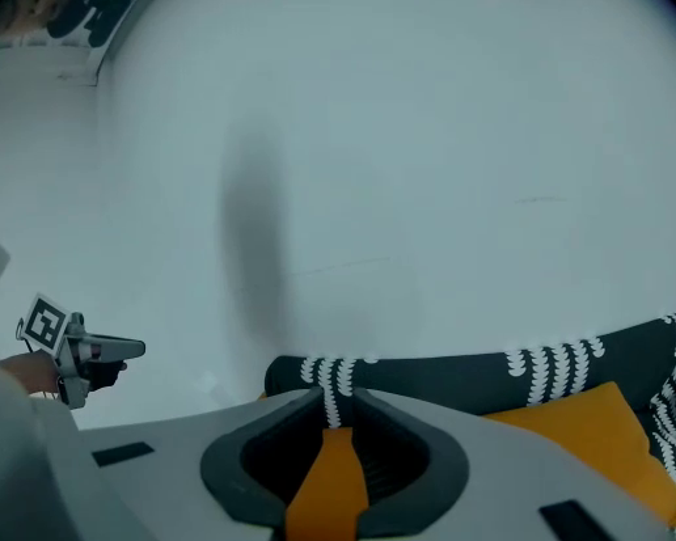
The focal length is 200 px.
- distance camera the spot at pixel column 339, row 339
- 54.1 centimetres
- which is deeper the spot at pixel column 309, row 363 or the spot at pixel column 248, row 385
- the spot at pixel column 248, row 385
- the depth at the spot at pixel column 405, row 163?
- 35.2 centimetres
- Guess how far the spot at pixel column 201, row 241 is from the lens.
- 62.5 centimetres
